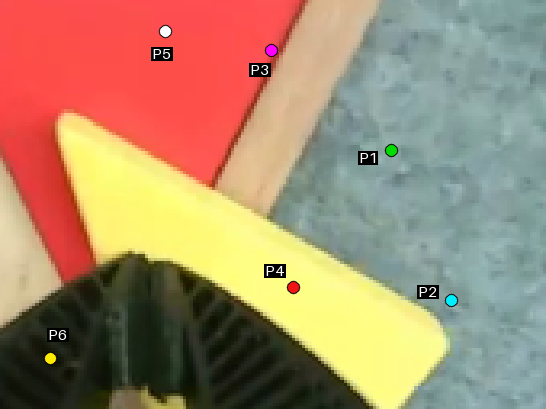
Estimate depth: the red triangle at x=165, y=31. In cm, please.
Approx. 11.6 centimeters
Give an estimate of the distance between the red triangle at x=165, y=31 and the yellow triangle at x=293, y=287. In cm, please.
Approx. 4.2 centimeters
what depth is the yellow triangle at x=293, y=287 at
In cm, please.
Approx. 12.4 centimeters
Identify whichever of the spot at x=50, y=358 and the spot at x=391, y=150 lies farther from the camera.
The spot at x=391, y=150
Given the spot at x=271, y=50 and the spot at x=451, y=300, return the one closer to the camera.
The spot at x=271, y=50
